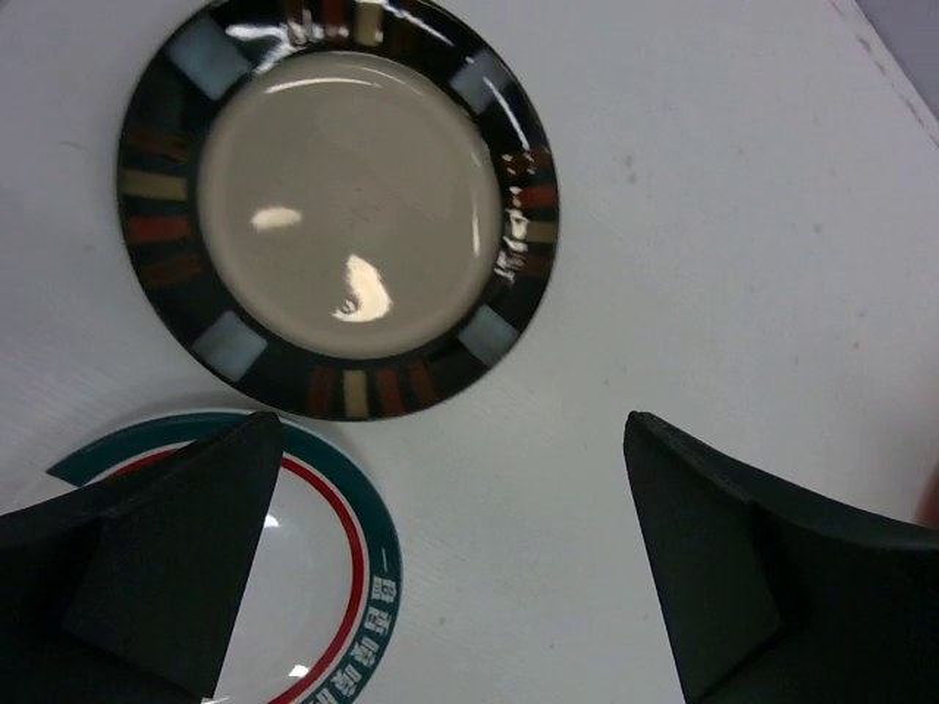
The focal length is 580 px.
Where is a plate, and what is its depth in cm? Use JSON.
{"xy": [338, 184], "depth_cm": 29.8}
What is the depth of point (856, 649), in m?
0.064
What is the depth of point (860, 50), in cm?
44.4
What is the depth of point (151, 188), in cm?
25.5
